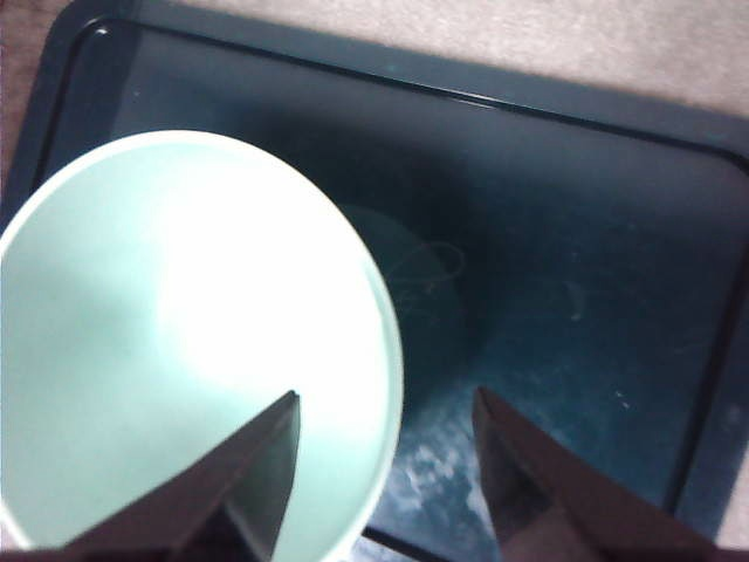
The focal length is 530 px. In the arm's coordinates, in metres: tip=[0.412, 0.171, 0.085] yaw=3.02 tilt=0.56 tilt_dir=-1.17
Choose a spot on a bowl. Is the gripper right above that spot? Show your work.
Bowl: pixel (176, 327)
Where the gripper would land: (388, 406)
Offset right in the image ≈ -0.088 m
Offset up in the image ≈ 0.018 m
Image right, in the arm's axes = (cos(yaw), sin(yaw)) = (cos(3.02), sin(3.02)) = (-0.993, 0.121)
Image up, in the arm's axes = (-sin(yaw), cos(yaw)) = (-0.121, -0.993)
Move = offset right * image right + offset up * image up = -0.088 * (-0.993, 0.121) + 0.018 * (-0.121, -0.993) = (0.085, -0.029) m
New position = tip + move = (0.412, 0.171) + (0.085, -0.029) = (0.497, 0.142) m
Distance to move = sqrt(0.085^2 + (-0.029)^2) = 0.090 m
Lined up (within 0.02 m)? 0.090 >= 0.02, so no
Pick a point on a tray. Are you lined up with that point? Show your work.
Tray: pixel (561, 234)
Where the gripper would land: (388, 406)
Offset right in the image ≈ 0.041 m
Offset up in the image ≈ 0.047 m
Image right, in the arm's axes = (cos(yaw), sin(yaw)) = (cos(3.02), sin(3.02)) = (-0.993, 0.121)
Image up, in the arm's axes = (-sin(yaw), cos(yaw)) = (-0.121, -0.993)
Move = offset right * image right + offset up * image up = 0.041 * (-0.993, 0.121) + 0.047 * (-0.121, -0.993) = (-0.046, -0.042) m
New position = tip + move = (0.412, 0.171) + (-0.046, -0.042) = (0.366, 0.129) m
Distance to move = sqrt((-0.046)^2 + (-0.042)^2) = 0.062 m
Lined up (within 0.02 m)? 0.062 >= 0.02, so no
